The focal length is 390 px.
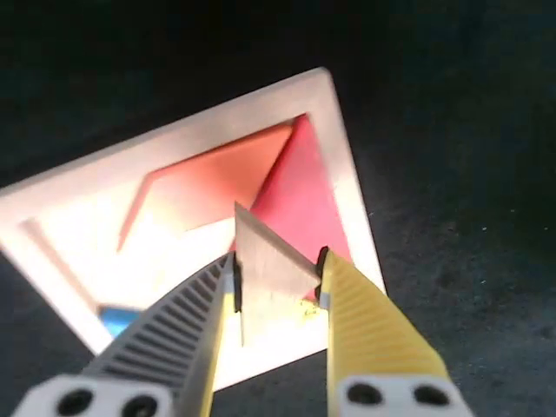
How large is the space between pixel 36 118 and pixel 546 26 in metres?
0.171

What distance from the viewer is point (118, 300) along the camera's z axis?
156 mm

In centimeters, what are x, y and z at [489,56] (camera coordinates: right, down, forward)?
(7.6, -5.1, 13.7)

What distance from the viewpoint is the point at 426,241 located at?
170mm

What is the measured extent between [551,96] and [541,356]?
0.506 ft

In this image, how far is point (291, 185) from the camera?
14.3 cm

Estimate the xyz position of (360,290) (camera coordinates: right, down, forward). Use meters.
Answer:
(0.025, 0.023, 0.106)

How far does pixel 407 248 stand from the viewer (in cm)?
17.0

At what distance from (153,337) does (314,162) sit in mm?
80

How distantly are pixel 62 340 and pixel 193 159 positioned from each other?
0.313ft

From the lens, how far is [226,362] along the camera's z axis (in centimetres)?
17.9

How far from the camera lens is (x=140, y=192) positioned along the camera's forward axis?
0.450 ft

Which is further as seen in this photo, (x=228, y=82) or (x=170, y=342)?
(x=228, y=82)

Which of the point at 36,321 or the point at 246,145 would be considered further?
the point at 36,321

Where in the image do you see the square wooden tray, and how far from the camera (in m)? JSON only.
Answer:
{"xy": [339, 166], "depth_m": 0.142}

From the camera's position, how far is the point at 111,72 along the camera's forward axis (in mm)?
121

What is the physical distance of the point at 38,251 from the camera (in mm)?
140

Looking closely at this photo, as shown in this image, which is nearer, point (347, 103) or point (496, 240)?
point (347, 103)
